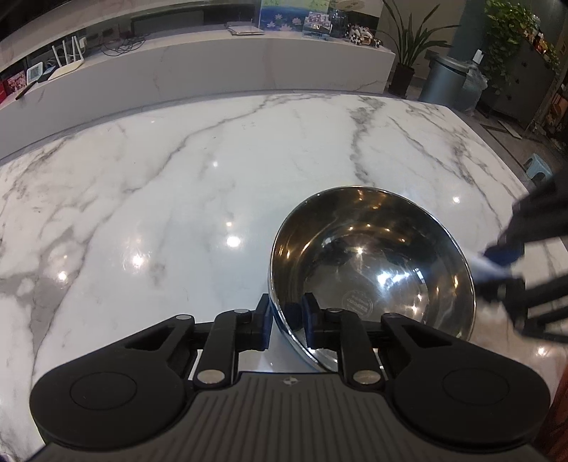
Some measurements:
What is the distance between the camera and pixel x=334, y=312, in m?
0.101

What's the z-distance of the long marble counter @ x=213, y=68 from the camera, in m?
1.049

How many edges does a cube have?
12 edges

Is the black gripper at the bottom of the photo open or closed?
Open

what depth is the white marble table @ x=178, y=199 at
(Unit: m)
0.241

which one is more distant the spot @ x=444, y=82 or pixel x=216, y=136
spot @ x=444, y=82

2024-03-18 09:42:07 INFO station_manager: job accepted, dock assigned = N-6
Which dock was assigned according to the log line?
N-6

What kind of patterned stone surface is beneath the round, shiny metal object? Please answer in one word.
Marble

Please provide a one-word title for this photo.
Kitchenware

